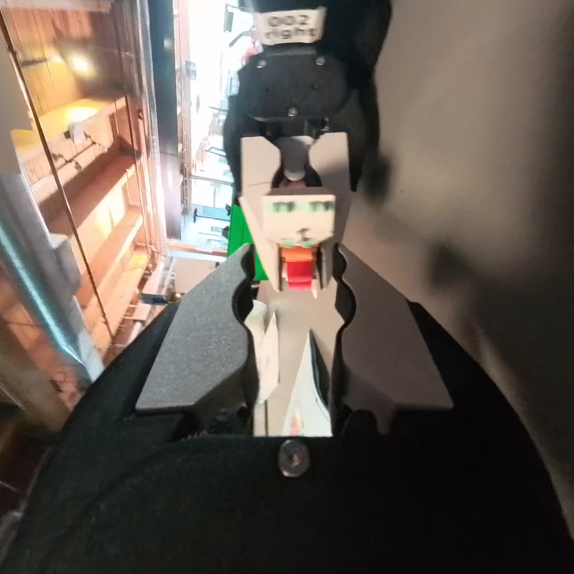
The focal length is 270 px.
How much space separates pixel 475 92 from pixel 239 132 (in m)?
0.13

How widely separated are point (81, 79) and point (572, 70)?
6.08 metres

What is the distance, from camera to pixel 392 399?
0.211ft

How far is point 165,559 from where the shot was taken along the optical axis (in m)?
0.04

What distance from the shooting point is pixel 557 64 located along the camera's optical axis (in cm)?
7.9

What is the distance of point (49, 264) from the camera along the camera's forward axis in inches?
107.03

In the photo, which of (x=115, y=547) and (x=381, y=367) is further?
(x=381, y=367)

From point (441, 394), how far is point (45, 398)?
4747 millimetres

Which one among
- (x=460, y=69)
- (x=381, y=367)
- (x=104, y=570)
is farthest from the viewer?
(x=460, y=69)

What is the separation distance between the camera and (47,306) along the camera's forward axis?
9.500 feet

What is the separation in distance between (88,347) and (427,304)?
4587mm

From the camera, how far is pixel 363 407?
0.233 feet

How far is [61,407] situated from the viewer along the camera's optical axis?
3.86 m

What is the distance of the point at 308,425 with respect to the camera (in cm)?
23.8

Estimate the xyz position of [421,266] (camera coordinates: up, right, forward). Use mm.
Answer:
(11, 68, 133)

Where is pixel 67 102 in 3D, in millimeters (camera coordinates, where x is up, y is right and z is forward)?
(2708, -3184, 3946)

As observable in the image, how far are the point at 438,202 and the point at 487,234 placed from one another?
33 millimetres

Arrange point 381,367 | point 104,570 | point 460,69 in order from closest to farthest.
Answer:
point 104,570 < point 381,367 < point 460,69

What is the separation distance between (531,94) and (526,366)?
0.09m

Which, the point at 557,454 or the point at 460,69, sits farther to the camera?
the point at 460,69

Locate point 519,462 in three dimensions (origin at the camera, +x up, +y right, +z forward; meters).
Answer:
(-0.034, 0.046, 0.053)

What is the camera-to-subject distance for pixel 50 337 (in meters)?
3.21

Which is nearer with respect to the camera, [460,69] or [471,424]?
[471,424]
